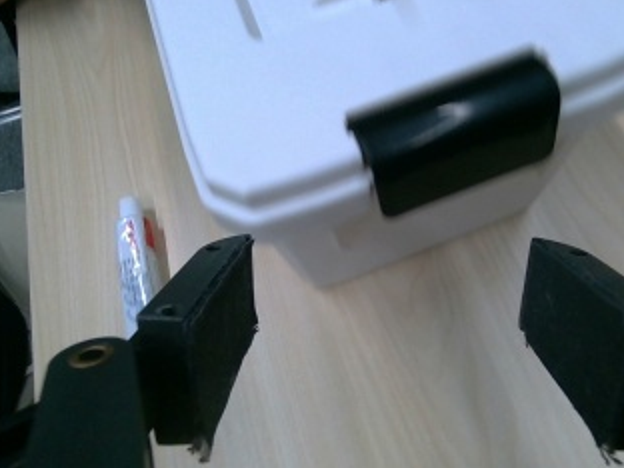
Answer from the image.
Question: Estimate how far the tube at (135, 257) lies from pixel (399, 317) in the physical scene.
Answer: 168 millimetres

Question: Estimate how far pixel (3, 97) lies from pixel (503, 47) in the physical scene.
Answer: 1550 millimetres

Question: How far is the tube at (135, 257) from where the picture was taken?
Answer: 282 millimetres

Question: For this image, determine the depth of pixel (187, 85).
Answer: 157 millimetres

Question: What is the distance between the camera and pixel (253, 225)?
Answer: 149 millimetres

